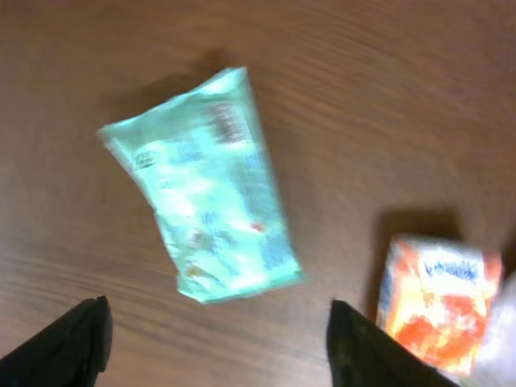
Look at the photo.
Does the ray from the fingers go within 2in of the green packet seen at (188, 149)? yes
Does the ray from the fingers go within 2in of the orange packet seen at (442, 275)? no
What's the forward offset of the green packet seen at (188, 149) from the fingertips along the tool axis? 10.4cm or so.
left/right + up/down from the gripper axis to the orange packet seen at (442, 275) Shift 13.4cm right and 5.5cm down.
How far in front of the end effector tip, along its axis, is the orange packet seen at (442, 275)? The orange packet seen at (442, 275) is 9.1cm ahead.
